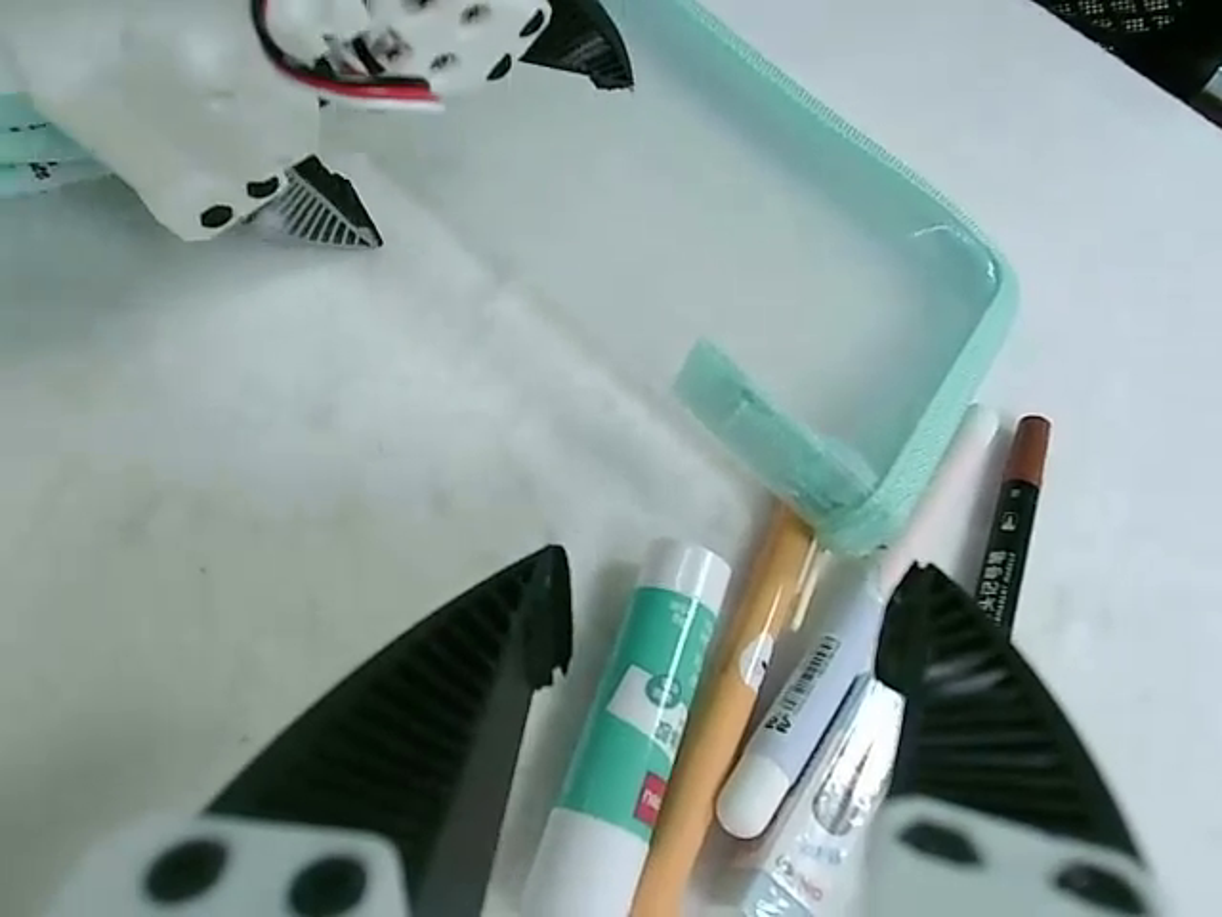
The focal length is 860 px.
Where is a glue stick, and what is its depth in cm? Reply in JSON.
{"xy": [650, 705], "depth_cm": 17.2}
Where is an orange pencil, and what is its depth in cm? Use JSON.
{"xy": [749, 648], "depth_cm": 19.4}
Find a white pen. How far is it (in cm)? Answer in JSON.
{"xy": [802, 686], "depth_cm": 19.3}
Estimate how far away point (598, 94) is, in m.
0.268
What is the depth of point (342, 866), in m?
0.073
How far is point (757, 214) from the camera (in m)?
0.267
